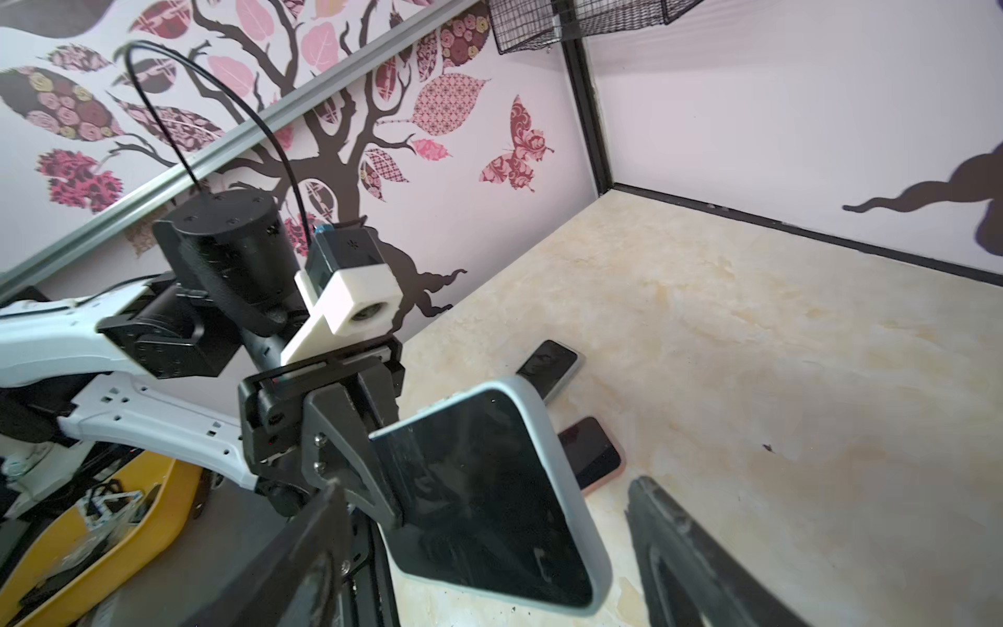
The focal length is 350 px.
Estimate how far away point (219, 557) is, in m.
0.54
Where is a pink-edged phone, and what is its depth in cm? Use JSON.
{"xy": [589, 454], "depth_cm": 40.9}
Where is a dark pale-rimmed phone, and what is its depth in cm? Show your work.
Position in the image: (548, 364)
Opposite edges: (533, 351), (567, 382)
Size in the image = sqrt((567 - 533)^2 + (382 - 351)^2) = 46 px
Physical size ≈ 7.3 cm
Depth = focal length * physical size / size in the image = 350 * 7.3 / 46 = 55.5 cm
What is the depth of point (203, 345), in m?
0.26
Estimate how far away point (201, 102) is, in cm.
53.0
